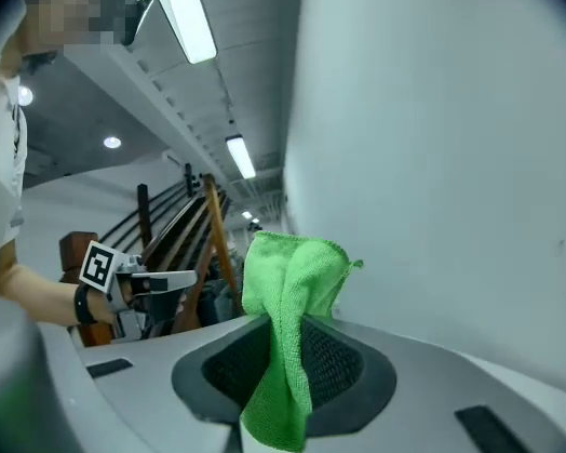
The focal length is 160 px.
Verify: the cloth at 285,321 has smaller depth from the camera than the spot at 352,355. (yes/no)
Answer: No
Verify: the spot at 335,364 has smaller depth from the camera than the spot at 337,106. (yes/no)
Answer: Yes
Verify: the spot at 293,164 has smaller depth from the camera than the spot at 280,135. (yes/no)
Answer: Yes
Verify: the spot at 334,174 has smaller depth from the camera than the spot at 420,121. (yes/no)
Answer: No
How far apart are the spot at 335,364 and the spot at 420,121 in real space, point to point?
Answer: 45.3cm
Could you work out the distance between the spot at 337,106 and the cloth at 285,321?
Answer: 78.1cm
